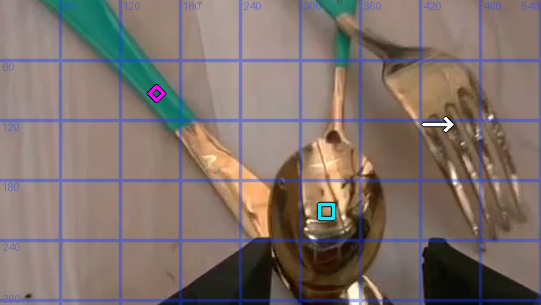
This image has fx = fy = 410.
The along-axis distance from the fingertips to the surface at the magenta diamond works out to 4.5cm.
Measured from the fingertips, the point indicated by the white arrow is 5.0cm away.
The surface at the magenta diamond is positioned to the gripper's left.
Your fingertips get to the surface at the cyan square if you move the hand 0.6cm left, 1.1cm up and 0.2cm forward.
